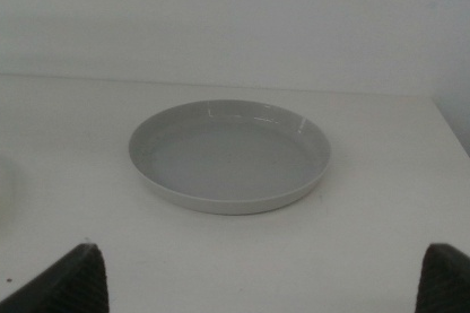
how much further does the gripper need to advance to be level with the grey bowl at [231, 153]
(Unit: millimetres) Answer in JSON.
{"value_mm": 353}
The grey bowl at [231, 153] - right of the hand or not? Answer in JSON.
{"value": false}
